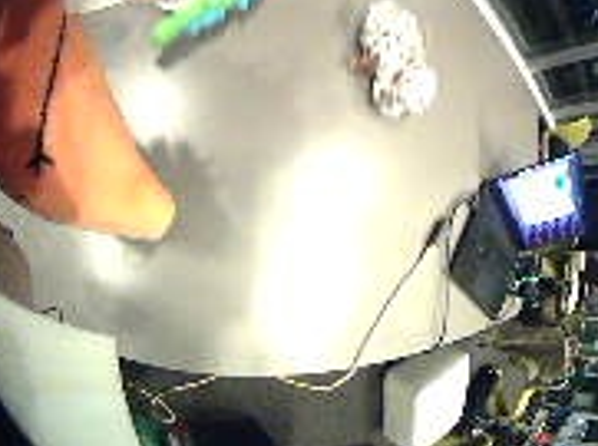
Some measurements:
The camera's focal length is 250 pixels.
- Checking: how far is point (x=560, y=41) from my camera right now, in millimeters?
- 1012 millimeters
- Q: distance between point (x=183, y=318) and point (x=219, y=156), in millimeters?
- 177 millimeters
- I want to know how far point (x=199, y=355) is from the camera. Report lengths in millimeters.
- 278 millimeters
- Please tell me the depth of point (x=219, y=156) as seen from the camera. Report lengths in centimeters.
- 26.2 centimeters
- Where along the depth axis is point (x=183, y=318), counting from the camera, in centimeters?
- 26.8 centimeters
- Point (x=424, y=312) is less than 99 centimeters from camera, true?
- Yes
